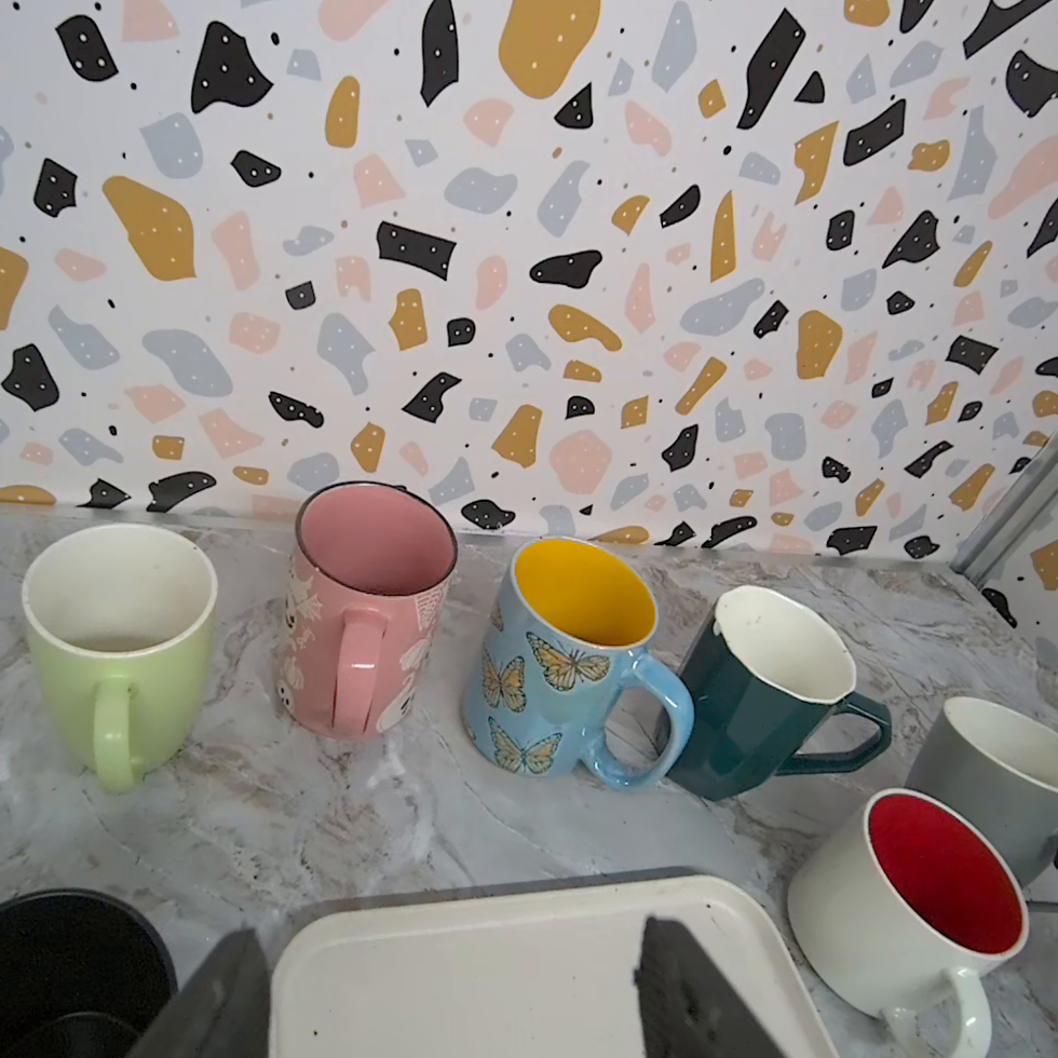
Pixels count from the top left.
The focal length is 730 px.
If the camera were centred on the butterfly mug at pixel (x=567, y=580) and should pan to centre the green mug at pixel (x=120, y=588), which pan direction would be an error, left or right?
right
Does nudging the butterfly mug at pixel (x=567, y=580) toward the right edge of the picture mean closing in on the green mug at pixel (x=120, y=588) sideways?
no
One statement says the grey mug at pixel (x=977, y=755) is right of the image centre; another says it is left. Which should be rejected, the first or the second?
the second
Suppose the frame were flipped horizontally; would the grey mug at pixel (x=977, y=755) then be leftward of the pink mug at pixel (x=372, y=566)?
yes
